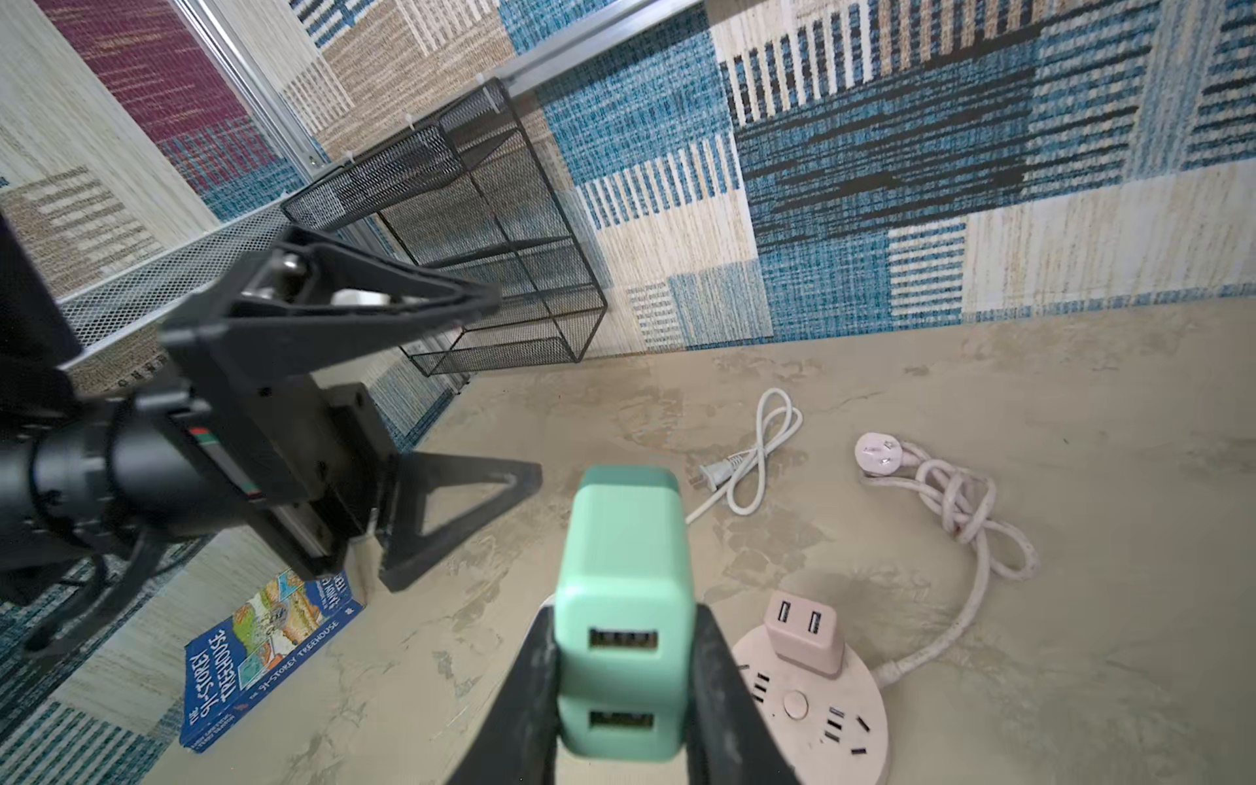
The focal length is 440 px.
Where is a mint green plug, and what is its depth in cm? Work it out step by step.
Location: (625, 576)
Endpoints: (554, 613), (695, 613)
Span in pixels = 695 - 554 = 141 px
Actual span ≈ 2.5 cm
Distance from the camera = focal length × actual span / span in pixels = 440 × 2.5 / 141 = 7.8 cm
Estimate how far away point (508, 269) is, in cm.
71.1
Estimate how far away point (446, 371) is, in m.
0.74
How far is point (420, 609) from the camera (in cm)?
49.6
